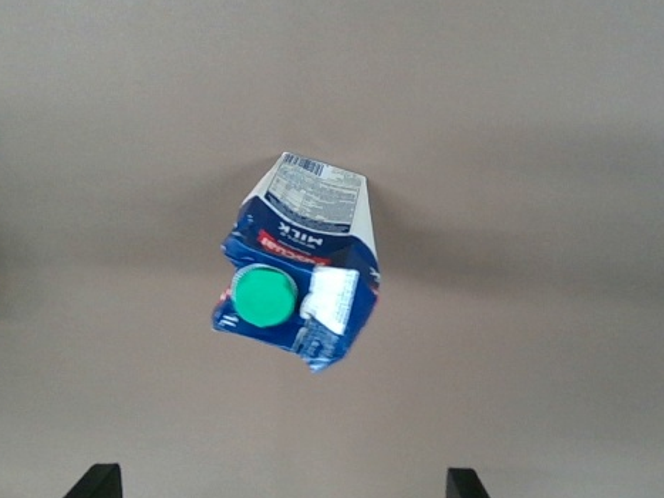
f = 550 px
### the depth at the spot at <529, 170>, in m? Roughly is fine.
About 0.44 metres.

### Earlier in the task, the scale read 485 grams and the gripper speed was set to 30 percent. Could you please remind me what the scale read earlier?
The scale read 485 grams.

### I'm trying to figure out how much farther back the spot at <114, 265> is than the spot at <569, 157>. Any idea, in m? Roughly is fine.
About 0.07 metres.

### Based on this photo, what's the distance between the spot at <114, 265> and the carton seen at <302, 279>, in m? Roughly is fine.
About 0.28 metres.

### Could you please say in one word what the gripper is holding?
Nothing

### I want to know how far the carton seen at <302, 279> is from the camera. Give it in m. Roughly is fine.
About 0.28 metres.

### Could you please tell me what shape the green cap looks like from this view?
The green cap looks round.

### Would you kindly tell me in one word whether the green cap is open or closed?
Closed

